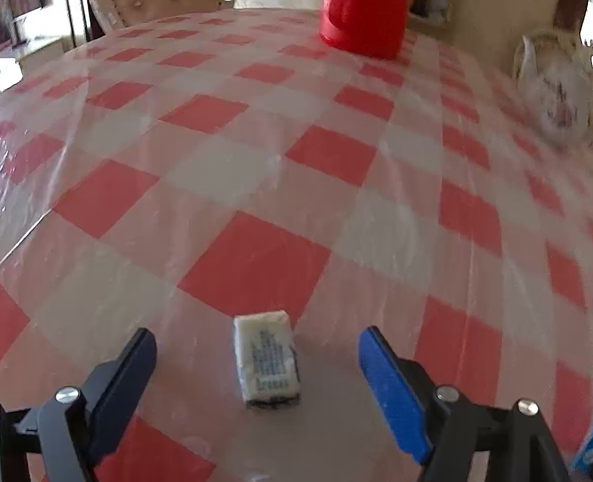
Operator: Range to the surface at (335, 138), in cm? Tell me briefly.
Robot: The camera depth at the surface at (335, 138) is 22.5 cm.
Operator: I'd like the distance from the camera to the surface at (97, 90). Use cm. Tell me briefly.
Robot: The depth of the surface at (97, 90) is 25.2 cm.
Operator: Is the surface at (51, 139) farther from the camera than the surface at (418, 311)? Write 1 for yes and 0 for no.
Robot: 1
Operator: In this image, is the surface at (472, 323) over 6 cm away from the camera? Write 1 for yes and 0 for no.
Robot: 1
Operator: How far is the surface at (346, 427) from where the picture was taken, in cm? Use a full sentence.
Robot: Relative to the camera, the surface at (346, 427) sits at a depth of 10.4 cm.
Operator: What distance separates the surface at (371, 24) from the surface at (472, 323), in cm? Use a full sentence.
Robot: The real-world distance between the surface at (371, 24) and the surface at (472, 323) is approximately 41.7 cm.
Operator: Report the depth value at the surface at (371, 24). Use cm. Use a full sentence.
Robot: Looking through the camera, the surface at (371, 24) is about 35.9 cm away.
